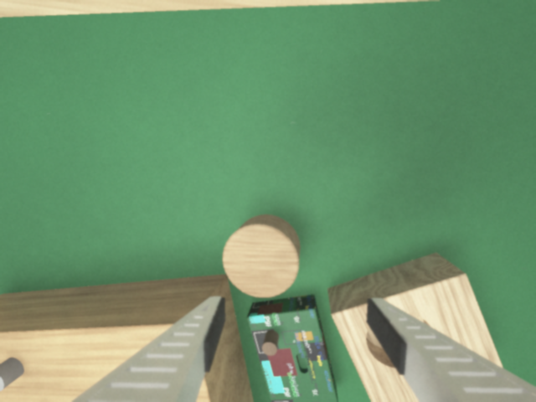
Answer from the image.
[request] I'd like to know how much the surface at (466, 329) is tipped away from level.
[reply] 0°
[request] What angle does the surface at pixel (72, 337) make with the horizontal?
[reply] 0°
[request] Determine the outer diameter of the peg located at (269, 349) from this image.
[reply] 1 centimetre
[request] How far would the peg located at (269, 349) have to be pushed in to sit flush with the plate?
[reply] 1 centimetre
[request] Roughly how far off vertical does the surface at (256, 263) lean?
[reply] 90°
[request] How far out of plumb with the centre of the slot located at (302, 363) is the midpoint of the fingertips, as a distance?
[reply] 7 centimetres
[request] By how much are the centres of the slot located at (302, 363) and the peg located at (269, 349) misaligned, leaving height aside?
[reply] 3 centimetres
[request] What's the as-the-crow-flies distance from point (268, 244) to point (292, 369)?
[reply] 9 centimetres
